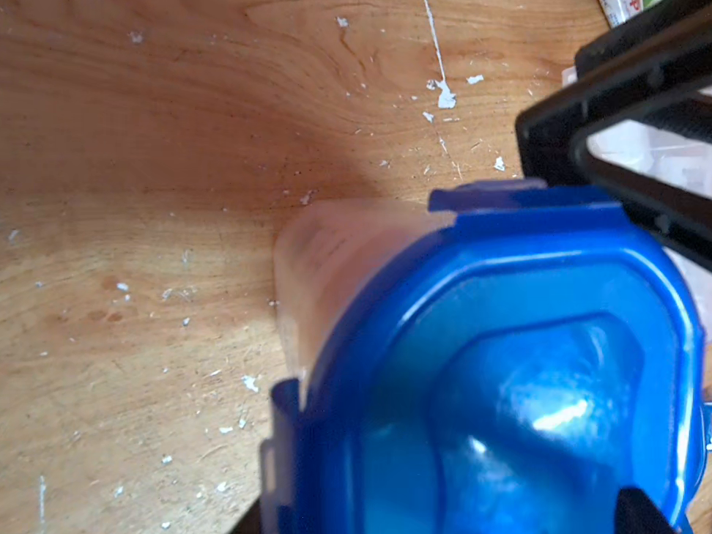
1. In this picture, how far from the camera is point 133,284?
Approx. 199 millimetres
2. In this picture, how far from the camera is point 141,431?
Approx. 202 millimetres
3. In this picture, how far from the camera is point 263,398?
Approx. 215 millimetres
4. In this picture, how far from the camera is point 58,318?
Approx. 193 millimetres
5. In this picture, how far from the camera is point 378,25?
Approx. 224 millimetres
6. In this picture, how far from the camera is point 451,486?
Approx. 89 millimetres
